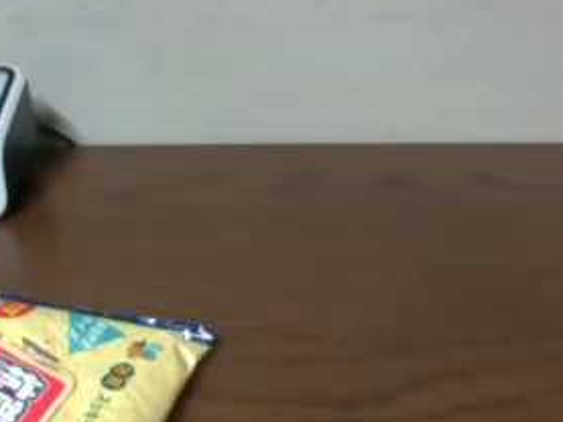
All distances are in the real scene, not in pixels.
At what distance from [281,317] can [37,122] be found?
0.345m

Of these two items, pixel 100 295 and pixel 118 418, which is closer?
pixel 118 418

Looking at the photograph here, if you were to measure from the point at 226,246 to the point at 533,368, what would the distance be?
21.1 centimetres

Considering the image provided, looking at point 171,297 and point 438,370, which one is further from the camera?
point 171,297

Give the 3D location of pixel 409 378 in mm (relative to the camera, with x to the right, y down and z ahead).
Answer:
(66, 87, 341)

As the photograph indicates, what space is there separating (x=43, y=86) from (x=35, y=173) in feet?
0.279

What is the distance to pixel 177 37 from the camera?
1.876 ft

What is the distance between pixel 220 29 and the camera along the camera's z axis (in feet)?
1.869

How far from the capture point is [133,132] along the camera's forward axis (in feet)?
2.008

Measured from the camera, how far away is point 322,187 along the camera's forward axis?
1.761 ft

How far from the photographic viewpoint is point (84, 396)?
28.7 centimetres

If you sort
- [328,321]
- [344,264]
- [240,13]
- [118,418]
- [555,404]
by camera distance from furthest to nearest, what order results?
[240,13] > [344,264] > [328,321] > [555,404] > [118,418]

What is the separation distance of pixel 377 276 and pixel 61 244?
22.0cm

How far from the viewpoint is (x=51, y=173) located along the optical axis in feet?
1.842

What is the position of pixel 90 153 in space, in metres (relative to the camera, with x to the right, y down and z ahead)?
(-0.175, -0.052, 0.600)

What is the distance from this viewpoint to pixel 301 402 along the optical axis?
0.326 meters

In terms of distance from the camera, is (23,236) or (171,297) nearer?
(171,297)

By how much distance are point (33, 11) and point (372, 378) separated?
42.5 centimetres

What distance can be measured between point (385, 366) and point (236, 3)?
345 mm

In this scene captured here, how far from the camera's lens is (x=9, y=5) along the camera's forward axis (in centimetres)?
55.7

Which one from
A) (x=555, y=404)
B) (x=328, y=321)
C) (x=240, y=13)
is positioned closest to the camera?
(x=555, y=404)

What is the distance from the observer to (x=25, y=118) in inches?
20.91

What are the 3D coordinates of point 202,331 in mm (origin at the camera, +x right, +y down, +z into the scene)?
(-43, 65, 352)
